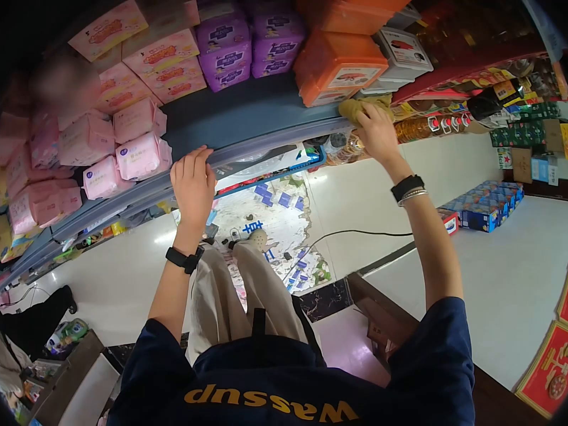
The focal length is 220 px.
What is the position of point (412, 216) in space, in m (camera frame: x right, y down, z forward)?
(0.216, 0.004, 0.324)

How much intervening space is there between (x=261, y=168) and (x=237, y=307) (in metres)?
0.459

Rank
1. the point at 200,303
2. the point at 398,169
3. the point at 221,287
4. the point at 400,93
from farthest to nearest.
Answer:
1. the point at 221,287
2. the point at 200,303
3. the point at 400,93
4. the point at 398,169

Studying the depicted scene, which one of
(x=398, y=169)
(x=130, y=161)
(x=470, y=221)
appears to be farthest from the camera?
(x=470, y=221)

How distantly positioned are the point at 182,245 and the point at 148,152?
0.550 ft

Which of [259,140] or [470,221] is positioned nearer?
[259,140]

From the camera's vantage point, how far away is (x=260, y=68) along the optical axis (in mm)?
354

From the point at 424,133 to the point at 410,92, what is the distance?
0.896 metres

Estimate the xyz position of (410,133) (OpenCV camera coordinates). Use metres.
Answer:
(0.742, -0.474, 1.072)

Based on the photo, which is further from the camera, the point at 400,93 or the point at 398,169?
the point at 400,93

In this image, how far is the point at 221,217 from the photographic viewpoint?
1.215 meters

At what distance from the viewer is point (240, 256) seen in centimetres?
104.9

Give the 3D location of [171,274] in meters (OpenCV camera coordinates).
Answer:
(-0.184, 0.099, 0.313)

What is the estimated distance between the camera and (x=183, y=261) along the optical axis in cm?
32.5

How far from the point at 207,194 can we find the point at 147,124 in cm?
16.0

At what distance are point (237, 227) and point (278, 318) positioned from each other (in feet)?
2.464

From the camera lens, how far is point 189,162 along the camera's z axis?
1.092 feet

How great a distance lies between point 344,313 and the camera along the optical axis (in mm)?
1422

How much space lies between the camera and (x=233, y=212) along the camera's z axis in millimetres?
1221

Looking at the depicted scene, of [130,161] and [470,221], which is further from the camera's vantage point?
[470,221]

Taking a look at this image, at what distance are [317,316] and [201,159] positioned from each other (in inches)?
55.03

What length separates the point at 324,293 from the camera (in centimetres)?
138.1

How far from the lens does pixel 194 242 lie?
35.1 centimetres
